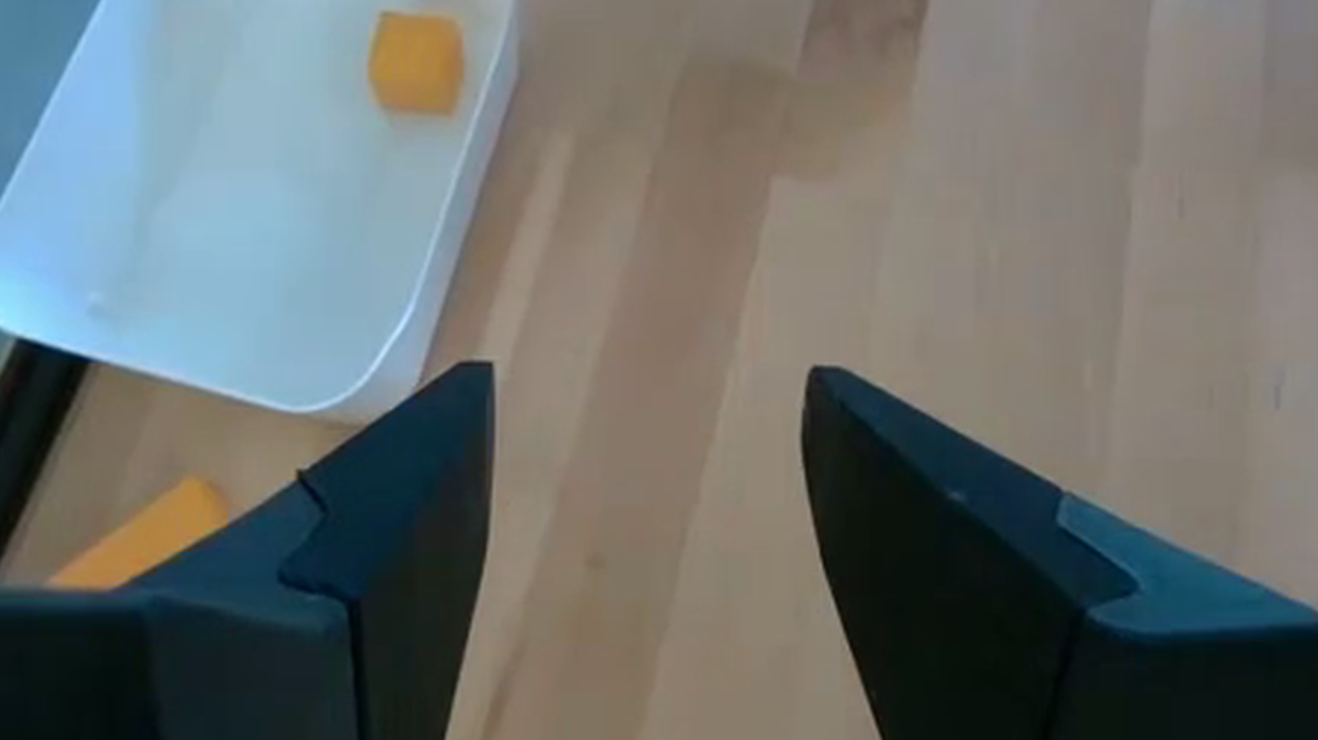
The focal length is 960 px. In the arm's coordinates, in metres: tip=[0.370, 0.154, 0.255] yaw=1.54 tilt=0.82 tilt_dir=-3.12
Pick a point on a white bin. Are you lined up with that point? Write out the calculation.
White bin: pixel (219, 249)
Where the gripper would land if lowered vertically: (635, 628)
Error right in the image ≈ -0.168 m
Error up in the image ≈ 0.145 m
Image right, in the arm's axes = (cos(yaw), sin(yaw)) = (cos(1.54), sin(1.54)) = (0.031, 1.000)
Image up, in the arm's axes = (-sin(yaw), cos(yaw)) = (-1.000, 0.031)
Move = error right × image right + error up × image up = -0.168 × (0.031, 1.000) + 0.145 × (-1.000, 0.031) = (-0.150, -0.164) m
Goal = tip + move = (0.370, 0.154) + (-0.150, -0.164) = (0.220, -0.010) m
Distance to move = √((-0.150)² + (-0.164)²) = 0.222 m
Lined up (within 0.02 m)? 0.222 ≥ 0.02, so no
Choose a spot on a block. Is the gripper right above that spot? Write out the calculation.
Block: pixel (417, 60)
Where the gripper would land if lowered vertically: (635, 628)
Error right in the image ≈ -0.083 m
Error up in the image ≈ 0.212 m
Image right, in the arm's axes = (cos(yaw), sin(yaw)) = (cos(1.54), sin(1.54)) = (0.031, 1.000)
Image up, in the arm's axes = (-sin(yaw), cos(yaw)) = (-1.000, 0.031)
Move = error right × image right + error up × image up = -0.083 × (0.031, 1.000) + 0.212 × (-1.000, 0.031) = (-0.215, -0.076) m
Goal = tip + move = (0.370, 0.154) + (-0.215, -0.076) = (0.155, 0.078) m
Distance to move = √((-0.215)² + (-0.076)²) = 0.228 m
Lined up (within 0.02 m)? 0.228 ≥ 0.02, so no
